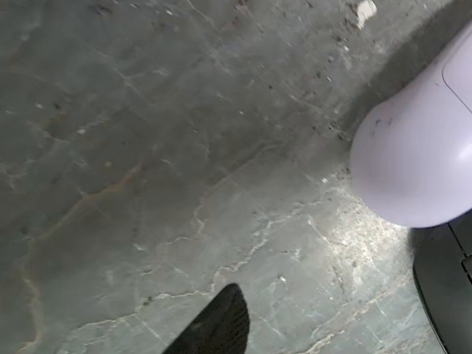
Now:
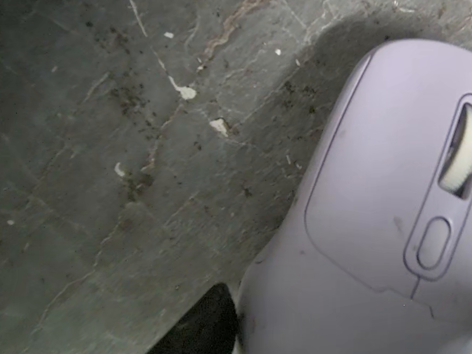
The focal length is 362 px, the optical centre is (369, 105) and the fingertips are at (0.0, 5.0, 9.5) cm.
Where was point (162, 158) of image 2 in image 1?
out of view
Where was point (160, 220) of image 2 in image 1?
[256, 19]
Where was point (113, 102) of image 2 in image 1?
out of view
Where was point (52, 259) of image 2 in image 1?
[190, 38]
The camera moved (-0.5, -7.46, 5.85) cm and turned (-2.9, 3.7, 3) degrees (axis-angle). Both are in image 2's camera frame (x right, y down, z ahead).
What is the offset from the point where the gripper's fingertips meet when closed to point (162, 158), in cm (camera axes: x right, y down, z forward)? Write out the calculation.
Match in image 1: out of view, so can't triangulate
Depth ≈ 10.3 cm
Right of the camera = (x - centre x) × depth / focal length = (162 - 369) × 10.3 / 362 = -5.9 cm
Down from the camera = (y - centre y) × depth / focal length = (158 - 105) × 10.3 / 362 = 1.5 cm
From the fingertips = (right, down, depth) - fingertips = (-5.9, 1.5, 10.3) - (0.0, 5.0, 9.5) = (-5.9, -3.5, 0.8) cm
Between the fingers? no
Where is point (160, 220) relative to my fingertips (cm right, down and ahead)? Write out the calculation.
Match in image 1: (256, 19)
Lens distortion: small
Corrected for the turn = (256, 19) rotated by (2.9, -3.7, -3) degrees = (223, 4)
Parallax in y = 4 - 220 = -216 px
Pixels from centre = 4 - 105 = -101 px
Depth = (focal length × move down - pixels from centre × move ahead) / parallax = (362 × (-7.46) - (-101) × 5.85) / (-216) = (-2700.52 - (-590.85)) / (-216) = -2109.67 / (-216) = 9.8 cm
Right of the camera ≈ -5.7 cm
Down from the camera ≈ 2.9 cm
From the fingertips = (right, down, depth) - fingertips = (-5.7, 2.9, 9.8) - (0.0, 5.0, 9.5) = (-5.7, -2.1, 0.3) cm
Between the fingers? no
